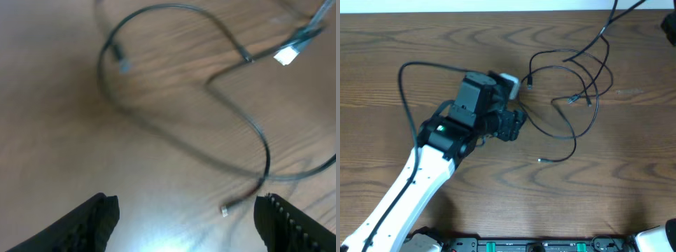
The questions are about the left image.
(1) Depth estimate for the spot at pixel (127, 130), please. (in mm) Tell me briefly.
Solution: Roughly 302 millimetres from the viewpoint.
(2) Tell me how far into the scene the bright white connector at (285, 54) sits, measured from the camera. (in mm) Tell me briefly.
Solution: About 372 millimetres from the camera.
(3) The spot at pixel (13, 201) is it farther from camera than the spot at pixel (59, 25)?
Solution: Nope.
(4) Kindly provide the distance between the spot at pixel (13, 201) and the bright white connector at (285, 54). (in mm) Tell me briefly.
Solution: Roughly 439 millimetres in a straight line.
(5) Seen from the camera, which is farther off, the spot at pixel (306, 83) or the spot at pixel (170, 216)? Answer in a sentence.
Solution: The spot at pixel (306, 83) is the farther one.
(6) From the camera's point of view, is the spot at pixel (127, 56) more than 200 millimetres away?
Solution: Yep.
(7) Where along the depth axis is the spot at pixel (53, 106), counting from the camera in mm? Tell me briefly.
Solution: Around 295 millimetres.
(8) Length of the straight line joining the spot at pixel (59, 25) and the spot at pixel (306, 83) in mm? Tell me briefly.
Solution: Best guess: 389 millimetres.
